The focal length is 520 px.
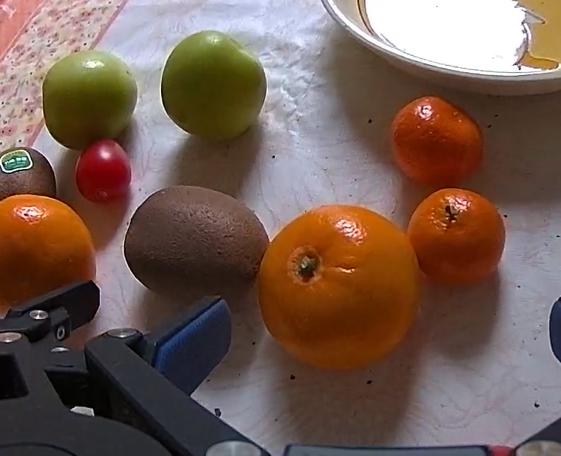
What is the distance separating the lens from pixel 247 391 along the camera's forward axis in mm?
206

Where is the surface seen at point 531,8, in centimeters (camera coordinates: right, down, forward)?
(13.4, -11.9, 24.5)

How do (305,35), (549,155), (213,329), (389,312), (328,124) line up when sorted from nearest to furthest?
(213,329)
(389,312)
(549,155)
(328,124)
(305,35)

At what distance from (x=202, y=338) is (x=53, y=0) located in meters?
0.407

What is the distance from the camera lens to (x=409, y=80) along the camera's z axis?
0.252m

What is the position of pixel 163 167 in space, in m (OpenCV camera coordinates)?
(-0.062, -0.030, 0.273)

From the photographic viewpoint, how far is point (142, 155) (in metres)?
0.282

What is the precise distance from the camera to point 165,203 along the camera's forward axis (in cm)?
21.7

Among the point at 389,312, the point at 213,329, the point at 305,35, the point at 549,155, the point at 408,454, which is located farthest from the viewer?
the point at 305,35

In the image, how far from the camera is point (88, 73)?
261 mm

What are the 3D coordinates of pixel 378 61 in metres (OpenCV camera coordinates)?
(0.050, -0.087, 0.264)

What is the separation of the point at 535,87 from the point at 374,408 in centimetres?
14.9

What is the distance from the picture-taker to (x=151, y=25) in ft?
1.114

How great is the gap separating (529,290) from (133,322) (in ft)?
0.565

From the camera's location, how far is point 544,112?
222mm

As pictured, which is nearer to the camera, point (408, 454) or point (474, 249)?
point (408, 454)

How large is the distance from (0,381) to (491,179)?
0.201m

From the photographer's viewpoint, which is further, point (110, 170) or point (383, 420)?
point (110, 170)

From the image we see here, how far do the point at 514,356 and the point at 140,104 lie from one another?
242 millimetres

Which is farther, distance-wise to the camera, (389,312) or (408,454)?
(389,312)

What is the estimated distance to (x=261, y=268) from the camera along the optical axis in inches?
7.49

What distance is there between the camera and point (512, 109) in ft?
0.747

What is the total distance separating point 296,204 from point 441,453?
18.5cm
